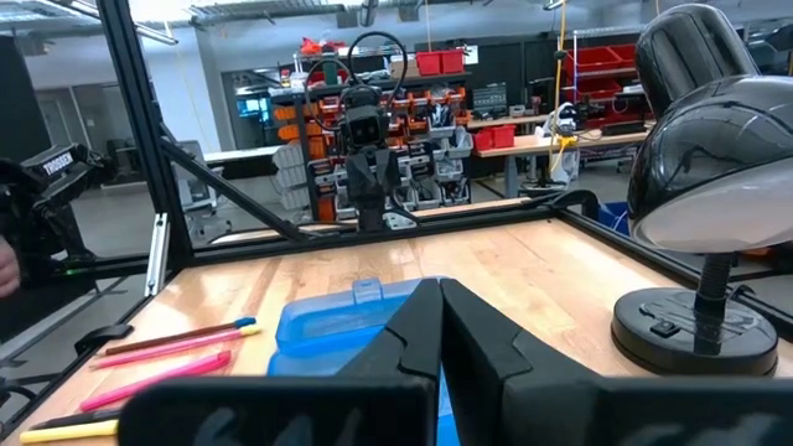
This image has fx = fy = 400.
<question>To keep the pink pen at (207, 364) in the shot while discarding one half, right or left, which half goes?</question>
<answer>right</answer>
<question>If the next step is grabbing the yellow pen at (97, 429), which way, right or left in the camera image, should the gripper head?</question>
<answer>left</answer>
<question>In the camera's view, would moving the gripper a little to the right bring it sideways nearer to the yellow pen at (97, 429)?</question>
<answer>no</answer>
